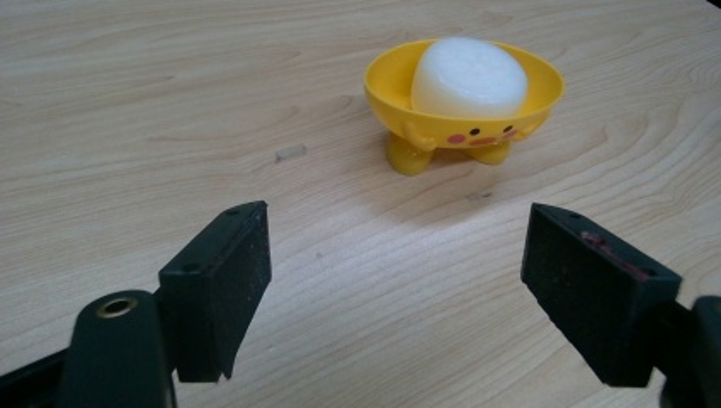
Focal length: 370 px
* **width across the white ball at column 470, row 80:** 6.3 cm
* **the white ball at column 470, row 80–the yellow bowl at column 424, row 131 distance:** 3.8 cm
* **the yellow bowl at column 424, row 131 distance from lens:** 20.4 cm
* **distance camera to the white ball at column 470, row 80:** 20.2 cm
